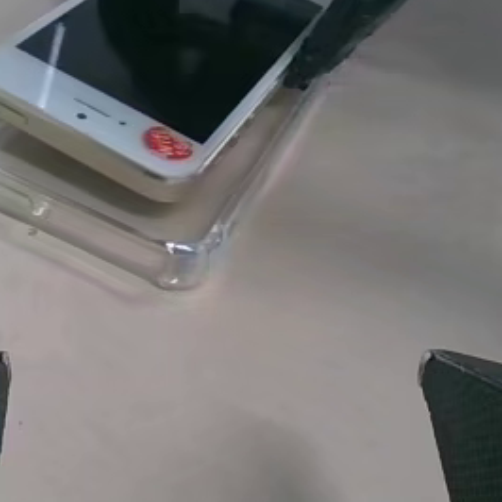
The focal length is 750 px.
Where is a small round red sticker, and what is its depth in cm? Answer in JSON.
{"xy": [159, 138], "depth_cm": 15.5}
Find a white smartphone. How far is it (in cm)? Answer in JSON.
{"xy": [108, 89], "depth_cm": 16.2}
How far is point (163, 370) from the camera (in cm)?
13.2
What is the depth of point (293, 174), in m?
0.177
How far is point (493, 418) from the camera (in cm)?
8.3
